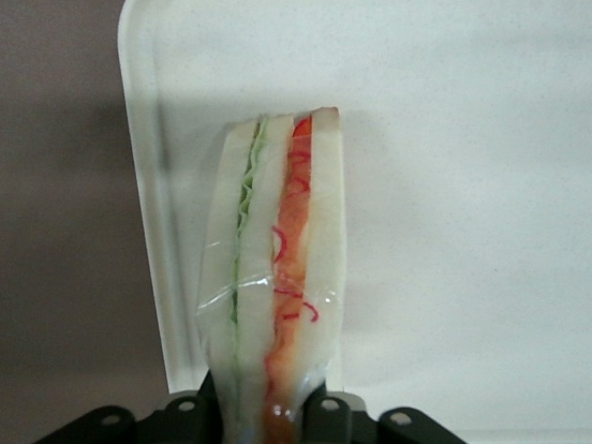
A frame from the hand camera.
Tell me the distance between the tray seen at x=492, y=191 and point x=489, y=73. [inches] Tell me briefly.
~2.2 in
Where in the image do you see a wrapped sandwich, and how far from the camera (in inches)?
x=279, y=276, 5.2 in
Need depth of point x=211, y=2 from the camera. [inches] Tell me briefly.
I'd estimate 6.9 in.
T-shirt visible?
No.
